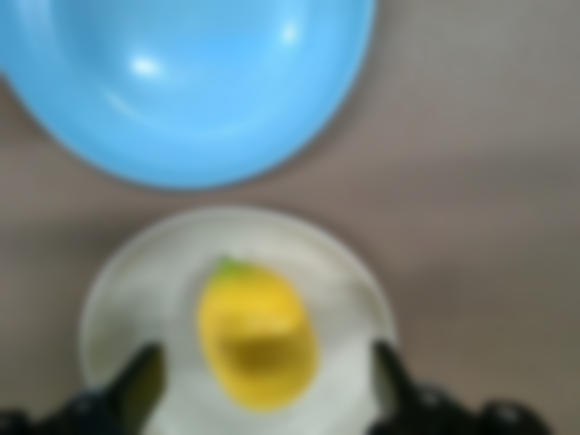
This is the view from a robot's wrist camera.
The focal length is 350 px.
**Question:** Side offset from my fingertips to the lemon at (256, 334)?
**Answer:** left 0.7 centimetres

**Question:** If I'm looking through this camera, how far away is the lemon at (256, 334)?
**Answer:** 17.3 centimetres

